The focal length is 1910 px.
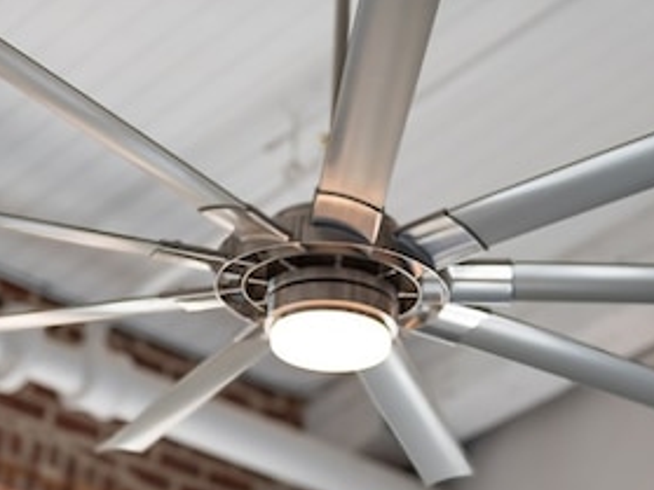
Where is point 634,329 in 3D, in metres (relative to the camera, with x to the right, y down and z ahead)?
(0.79, 0.22, 4.93)

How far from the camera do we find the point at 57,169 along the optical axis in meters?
4.59

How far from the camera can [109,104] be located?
4.34 m

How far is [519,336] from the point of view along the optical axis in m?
2.86

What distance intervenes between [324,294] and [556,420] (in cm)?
270

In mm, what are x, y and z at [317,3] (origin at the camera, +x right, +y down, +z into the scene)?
(-20, -511, 4073)

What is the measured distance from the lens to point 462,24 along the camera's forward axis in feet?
13.6

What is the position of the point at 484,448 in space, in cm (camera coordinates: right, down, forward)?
(44, 58, 537)

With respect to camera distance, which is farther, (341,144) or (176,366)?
(176,366)

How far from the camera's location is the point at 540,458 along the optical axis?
17.0 ft

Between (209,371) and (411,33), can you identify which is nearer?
(411,33)

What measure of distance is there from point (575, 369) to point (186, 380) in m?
0.61

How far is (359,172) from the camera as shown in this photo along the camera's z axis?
247 cm

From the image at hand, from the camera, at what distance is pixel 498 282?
108 inches

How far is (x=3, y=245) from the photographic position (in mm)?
4866

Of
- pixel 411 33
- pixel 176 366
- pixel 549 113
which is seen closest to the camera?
pixel 411 33

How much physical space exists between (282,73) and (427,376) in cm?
129

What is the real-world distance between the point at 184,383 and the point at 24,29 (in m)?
1.36

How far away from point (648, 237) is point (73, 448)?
1.58 metres

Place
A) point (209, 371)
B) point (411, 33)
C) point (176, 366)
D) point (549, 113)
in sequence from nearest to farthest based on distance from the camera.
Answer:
point (411, 33) → point (209, 371) → point (549, 113) → point (176, 366)

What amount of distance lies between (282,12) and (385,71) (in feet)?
5.70

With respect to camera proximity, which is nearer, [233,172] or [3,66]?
[3,66]

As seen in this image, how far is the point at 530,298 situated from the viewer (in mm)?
2791
